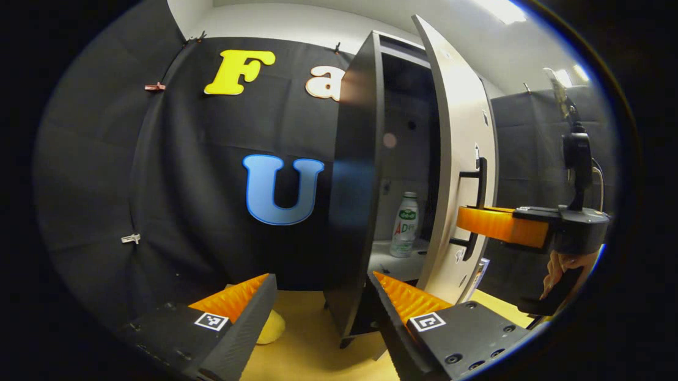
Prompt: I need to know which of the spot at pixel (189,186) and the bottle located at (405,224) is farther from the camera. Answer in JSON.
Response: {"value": "spot at pixel (189,186)"}

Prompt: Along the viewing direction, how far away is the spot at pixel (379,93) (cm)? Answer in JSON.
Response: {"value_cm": 31.9}

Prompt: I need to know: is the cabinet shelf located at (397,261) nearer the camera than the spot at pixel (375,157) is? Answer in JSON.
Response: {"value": false}

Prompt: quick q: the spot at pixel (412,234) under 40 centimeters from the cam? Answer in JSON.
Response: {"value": false}

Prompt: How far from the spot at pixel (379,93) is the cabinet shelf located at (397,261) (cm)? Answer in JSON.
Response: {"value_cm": 46.9}

